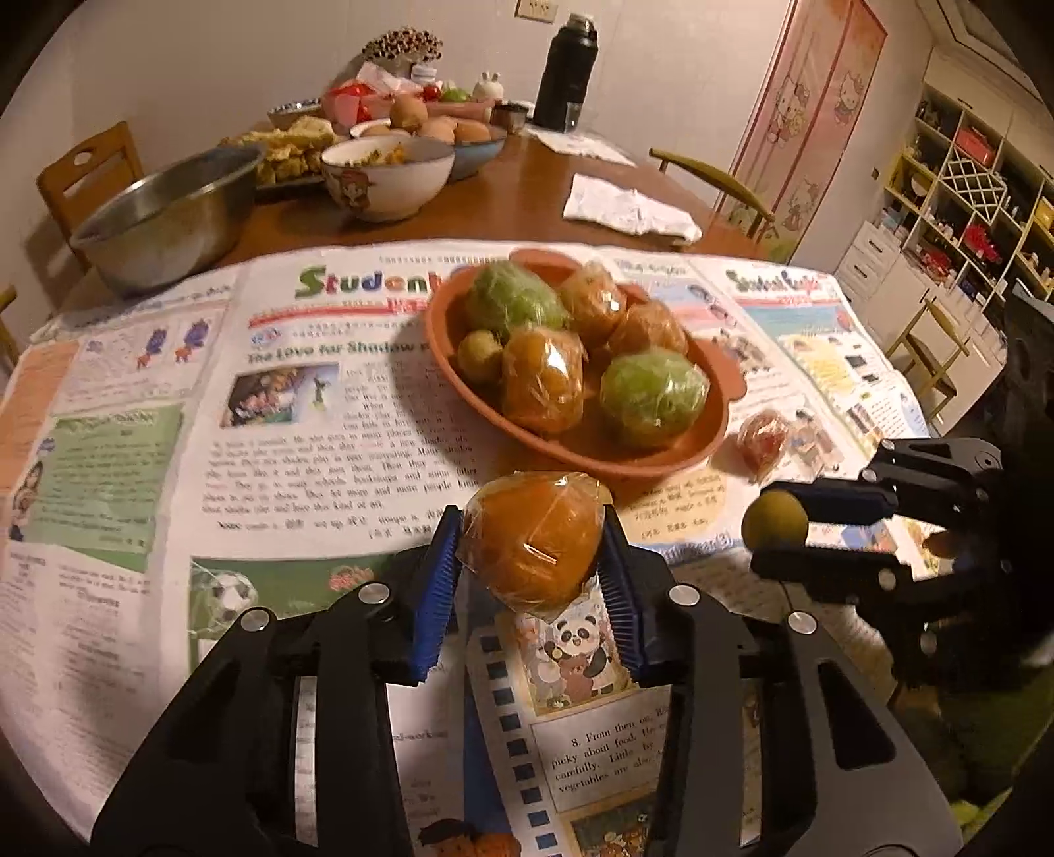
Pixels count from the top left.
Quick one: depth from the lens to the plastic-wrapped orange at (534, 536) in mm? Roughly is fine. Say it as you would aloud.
ninety-five millimetres

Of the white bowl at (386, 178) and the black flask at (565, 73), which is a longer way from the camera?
the black flask

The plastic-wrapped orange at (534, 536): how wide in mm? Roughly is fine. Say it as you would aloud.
thirty-six millimetres

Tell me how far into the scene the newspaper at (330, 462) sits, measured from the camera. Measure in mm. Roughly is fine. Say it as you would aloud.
one hundred fifty-one millimetres

